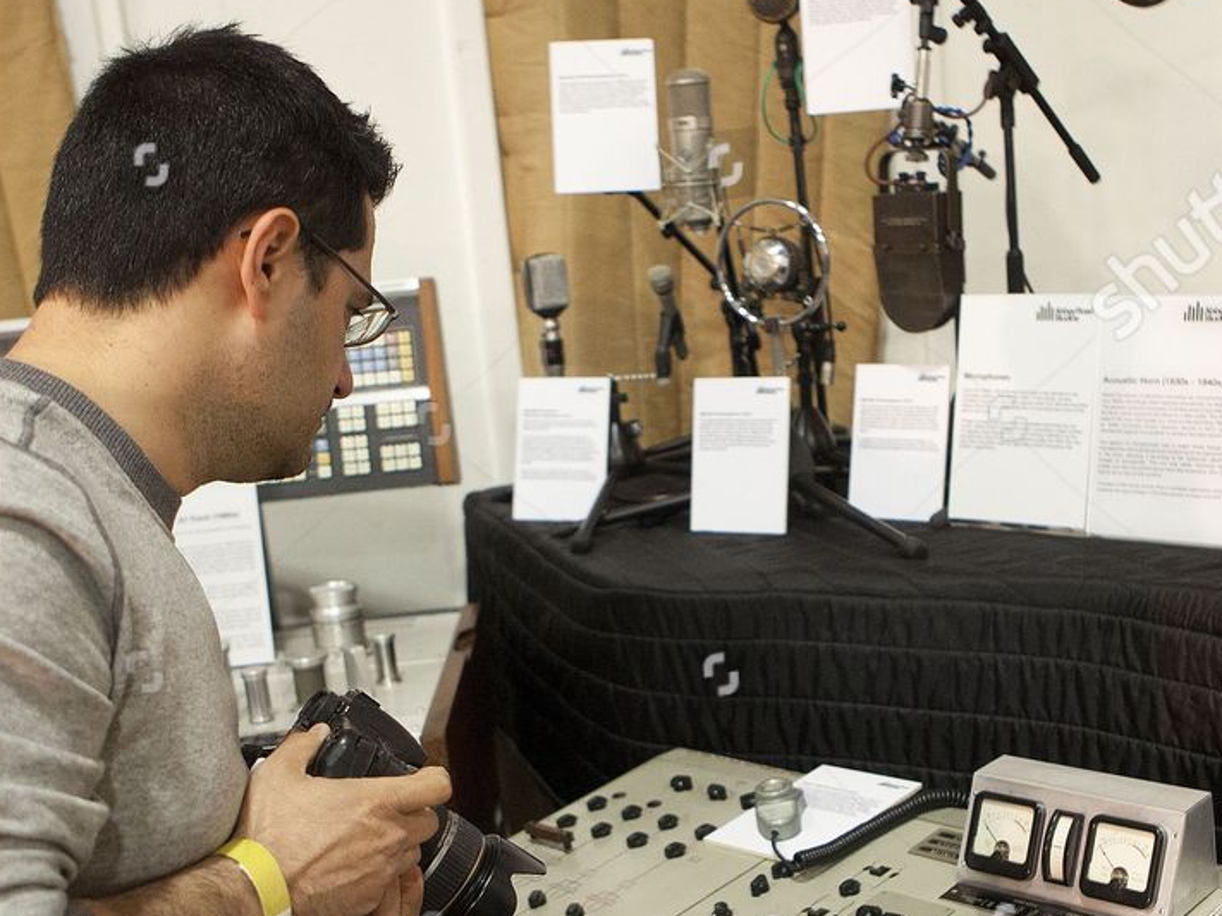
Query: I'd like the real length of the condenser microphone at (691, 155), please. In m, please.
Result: around 0.178 metres
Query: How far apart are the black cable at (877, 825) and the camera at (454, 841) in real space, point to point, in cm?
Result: approx 54.4 centimetres
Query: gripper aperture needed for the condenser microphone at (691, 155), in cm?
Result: My estimate is 5.2 centimetres.
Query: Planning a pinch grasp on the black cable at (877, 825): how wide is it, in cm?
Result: Somewhere near 1.5 centimetres.
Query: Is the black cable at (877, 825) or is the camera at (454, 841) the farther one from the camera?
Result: I'd go with the black cable.
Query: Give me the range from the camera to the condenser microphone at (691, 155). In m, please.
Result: Approximately 2.190 metres.
